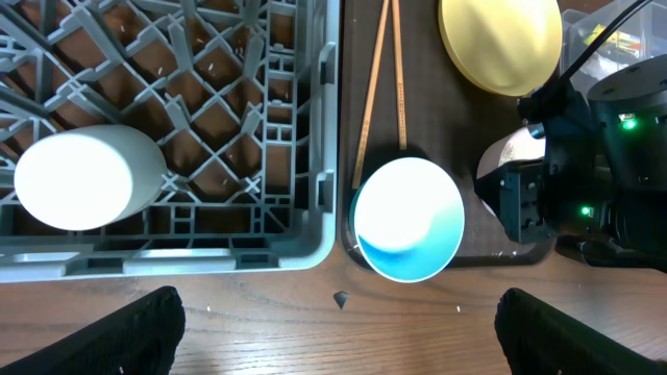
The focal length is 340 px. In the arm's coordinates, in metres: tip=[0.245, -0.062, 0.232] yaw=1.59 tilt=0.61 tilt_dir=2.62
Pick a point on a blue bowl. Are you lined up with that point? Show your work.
Blue bowl: at (410, 218)
Going straight down, the gripper lands at: (250, 237)
Offset right in the image ≈ 0.168 m
Offset up in the image ≈ 0.017 m
Image right, in the arm's axes = (cos(yaw), sin(yaw)) = (cos(1.59), sin(1.59)) = (-0.019, 1.000)
Image up, in the arm's axes = (-sin(yaw), cos(yaw)) = (-1.000, -0.019)
Move = offset right × image right + offset up × image up = 0.168 × (-0.019, 1.000) + 0.017 × (-1.000, -0.019) = (-0.020, 0.168) m
New position = tip + move = (0.245, -0.062) + (-0.020, 0.168) = (0.225, 0.106) m
Length of the move = √((-0.020)² + 0.168²) = 0.169 m
Lined up (within 0.02 m)? 0.169 ≥ 0.02, so no
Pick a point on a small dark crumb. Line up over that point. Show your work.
Small dark crumb: at (341, 300)
Going straight down, the gripper lands at: (250, 237)
Offset right in the image ≈ 0.096 m
Offset up in the image ≈ -0.069 m
Image right, in the arm's axes = (cos(yaw), sin(yaw)) = (cos(1.59), sin(1.59)) = (-0.019, 1.000)
Image up, in the arm's axes = (-sin(yaw), cos(yaw)) = (-1.000, -0.019)
Move = offset right × image right + offset up × image up = 0.096 × (-0.019, 1.000) + (-0.069) × (-1.000, -0.019) = (0.067, 0.097) m
New position = tip + move = (0.245, -0.062) + (0.067, 0.097) = (0.312, 0.035) m
Length of the move = √(0.067² + 0.097²) = 0.118 m
Lined up already (within 0.02 m)? 0.118 ≥ 0.02, so no
